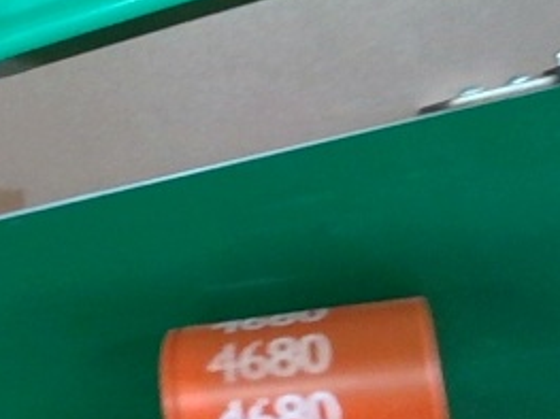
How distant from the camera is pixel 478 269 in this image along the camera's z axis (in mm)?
274

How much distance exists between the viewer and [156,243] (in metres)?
0.281

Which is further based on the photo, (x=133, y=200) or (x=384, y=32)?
(x=384, y=32)

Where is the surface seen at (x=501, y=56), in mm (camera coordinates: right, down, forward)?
(84, -59, 334)

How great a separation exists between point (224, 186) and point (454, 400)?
0.334 ft

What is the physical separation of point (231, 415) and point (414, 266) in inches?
3.15

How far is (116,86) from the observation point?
0.346 meters

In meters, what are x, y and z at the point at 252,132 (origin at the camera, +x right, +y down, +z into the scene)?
(-0.012, -0.032, 0.345)

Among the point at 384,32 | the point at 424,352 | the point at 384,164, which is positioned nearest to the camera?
the point at 424,352

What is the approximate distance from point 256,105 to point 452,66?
7.8 centimetres

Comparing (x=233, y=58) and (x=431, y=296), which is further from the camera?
(x=233, y=58)

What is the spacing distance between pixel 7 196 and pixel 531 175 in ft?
0.708

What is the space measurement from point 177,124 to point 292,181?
0.294 ft

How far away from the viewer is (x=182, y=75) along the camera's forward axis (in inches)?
13.54

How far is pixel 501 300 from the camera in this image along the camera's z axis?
0.903ft

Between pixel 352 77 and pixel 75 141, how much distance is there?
120 millimetres

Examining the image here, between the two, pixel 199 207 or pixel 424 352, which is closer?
pixel 424 352

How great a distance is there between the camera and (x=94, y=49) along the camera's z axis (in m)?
0.346

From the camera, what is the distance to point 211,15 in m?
0.340

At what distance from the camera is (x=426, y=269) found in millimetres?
276

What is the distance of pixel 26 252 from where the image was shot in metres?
0.285

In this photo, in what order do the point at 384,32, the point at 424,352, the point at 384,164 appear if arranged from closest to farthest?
the point at 424,352
the point at 384,164
the point at 384,32

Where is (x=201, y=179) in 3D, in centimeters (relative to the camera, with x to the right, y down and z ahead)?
(-2.7, -1.0, 27.7)
